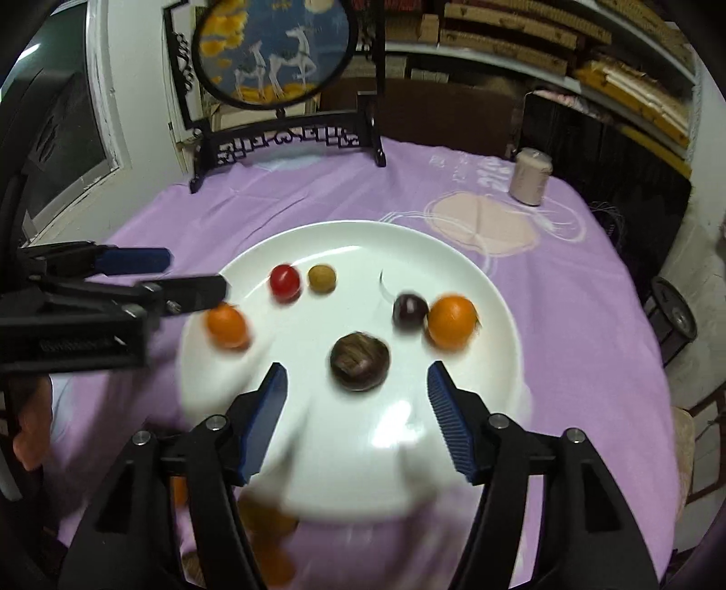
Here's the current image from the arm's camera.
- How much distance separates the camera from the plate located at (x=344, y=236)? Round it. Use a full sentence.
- The plate located at (x=344, y=236) lies at roughly 0.28 metres from the camera.
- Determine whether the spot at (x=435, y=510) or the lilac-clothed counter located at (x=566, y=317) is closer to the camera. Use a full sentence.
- Depth-wise, of the spot at (x=435, y=510) and the lilac-clothed counter located at (x=566, y=317), the nearer is the spot at (x=435, y=510).
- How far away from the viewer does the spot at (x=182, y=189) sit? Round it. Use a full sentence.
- The spot at (x=182, y=189) is at a depth of 0.46 metres.
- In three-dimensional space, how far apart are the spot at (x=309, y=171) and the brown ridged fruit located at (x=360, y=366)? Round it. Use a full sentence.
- The distance from the spot at (x=309, y=171) to the brown ridged fruit located at (x=360, y=366) is 0.41 metres.
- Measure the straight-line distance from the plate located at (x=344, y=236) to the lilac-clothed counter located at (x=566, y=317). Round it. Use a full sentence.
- The direct distance between the plate located at (x=344, y=236) and the lilac-clothed counter located at (x=566, y=317) works out to 0.24 metres.
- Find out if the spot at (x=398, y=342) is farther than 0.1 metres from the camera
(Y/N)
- Y
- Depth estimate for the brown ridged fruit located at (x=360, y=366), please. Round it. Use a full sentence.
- The estimated depth of the brown ridged fruit located at (x=360, y=366) from the camera is 0.17 metres.
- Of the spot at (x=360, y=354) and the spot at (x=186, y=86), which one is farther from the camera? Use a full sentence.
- Of the two, the spot at (x=186, y=86) and the spot at (x=360, y=354), the farther is the spot at (x=186, y=86).
